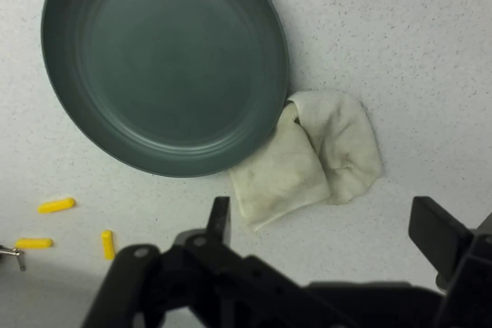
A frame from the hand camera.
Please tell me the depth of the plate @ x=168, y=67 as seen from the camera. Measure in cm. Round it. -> Estimated at 37 centimeters.
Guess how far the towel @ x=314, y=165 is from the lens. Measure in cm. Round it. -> 37 centimeters or so.
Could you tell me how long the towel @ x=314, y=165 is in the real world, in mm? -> About 176 millimeters, I think.
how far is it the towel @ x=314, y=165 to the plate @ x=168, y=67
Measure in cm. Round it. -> 19 centimeters or so.
